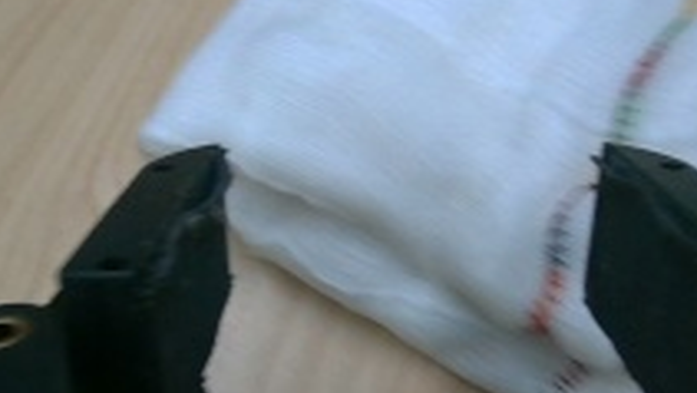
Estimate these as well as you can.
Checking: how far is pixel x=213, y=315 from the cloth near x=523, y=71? Approximately 0.091m
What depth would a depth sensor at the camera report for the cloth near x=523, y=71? Approximately 0.154m
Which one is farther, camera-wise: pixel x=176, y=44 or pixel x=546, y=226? Pixel x=176, y=44
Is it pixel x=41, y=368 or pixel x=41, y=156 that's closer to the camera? Pixel x=41, y=368
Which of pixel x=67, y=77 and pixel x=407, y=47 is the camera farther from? Pixel x=67, y=77
